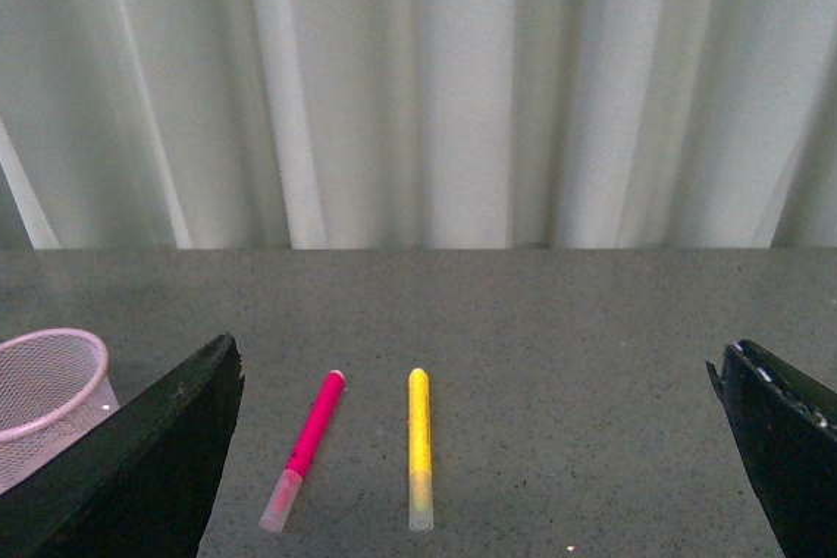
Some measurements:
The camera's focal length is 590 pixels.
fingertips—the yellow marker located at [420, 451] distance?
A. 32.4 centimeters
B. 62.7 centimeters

A

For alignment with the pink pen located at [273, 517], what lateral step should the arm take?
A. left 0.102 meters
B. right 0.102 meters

A

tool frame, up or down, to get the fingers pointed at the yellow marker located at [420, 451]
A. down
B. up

A

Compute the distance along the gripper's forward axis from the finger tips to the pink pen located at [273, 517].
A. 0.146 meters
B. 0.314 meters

A

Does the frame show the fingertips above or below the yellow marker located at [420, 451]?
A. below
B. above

B

